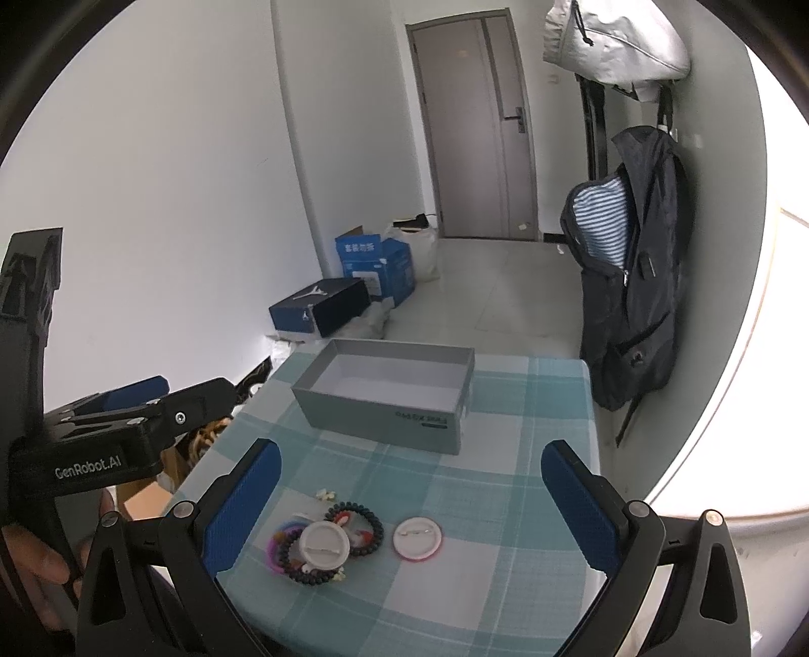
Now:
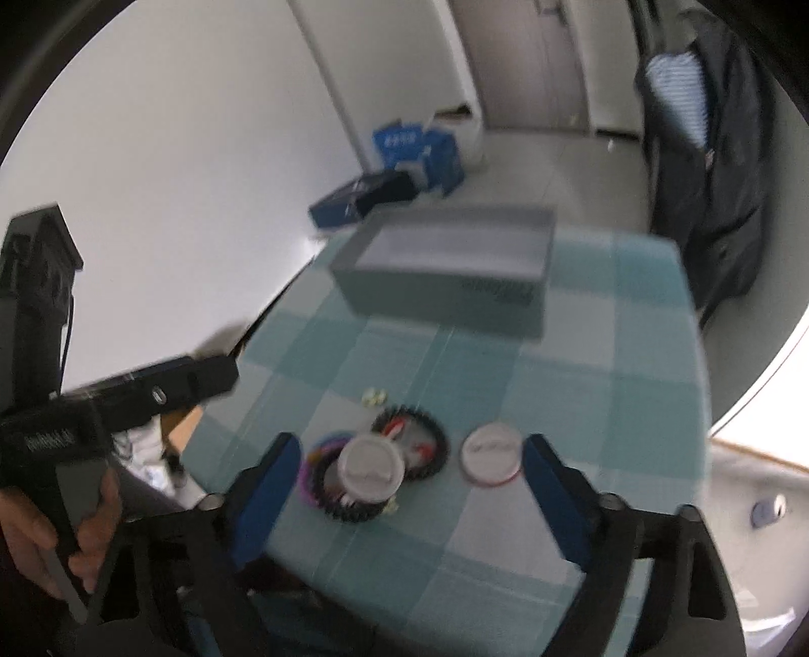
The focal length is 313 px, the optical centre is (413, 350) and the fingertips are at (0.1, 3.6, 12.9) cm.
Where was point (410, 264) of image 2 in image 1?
[356, 391]
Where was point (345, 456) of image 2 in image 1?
[304, 536]
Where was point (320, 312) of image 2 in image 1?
[281, 421]
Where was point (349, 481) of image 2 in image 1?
[308, 554]
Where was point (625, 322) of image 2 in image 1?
[530, 437]
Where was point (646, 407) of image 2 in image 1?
[541, 502]
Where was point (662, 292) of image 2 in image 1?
[566, 409]
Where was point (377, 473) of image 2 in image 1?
[329, 550]
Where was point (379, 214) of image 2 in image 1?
[334, 343]
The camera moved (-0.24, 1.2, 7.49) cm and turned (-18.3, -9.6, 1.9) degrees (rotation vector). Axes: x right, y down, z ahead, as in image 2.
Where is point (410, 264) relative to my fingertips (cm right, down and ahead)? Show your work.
In image 1: (356, 391)
Lens distortion: too large to triangulate
Estimated depth ≈ 32.6 cm
Right of the camera ≈ -0.3 cm
Down from the camera ≈ -9.3 cm
Offset = (right, down, depth) − fingertips = (-0.3, -9.3, 32.6) − (0.1, 3.6, 12.9) = (-0.4, -12.9, 19.7) cm
Between the fingers? no
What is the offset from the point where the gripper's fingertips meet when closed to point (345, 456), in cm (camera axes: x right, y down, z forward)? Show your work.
In image 1: (304, 536)
Lens distortion: too large to triangulate
Estimated depth ≈ 18.4 cm
Right of the camera ≈ -4.2 cm
Down from the camera ≈ 6.6 cm
Offset = (right, down, depth) − fingertips = (-4.2, 6.6, 18.4) − (0.1, 3.6, 12.9) = (-4.3, 3.0, 5.5) cm
Between the fingers? no
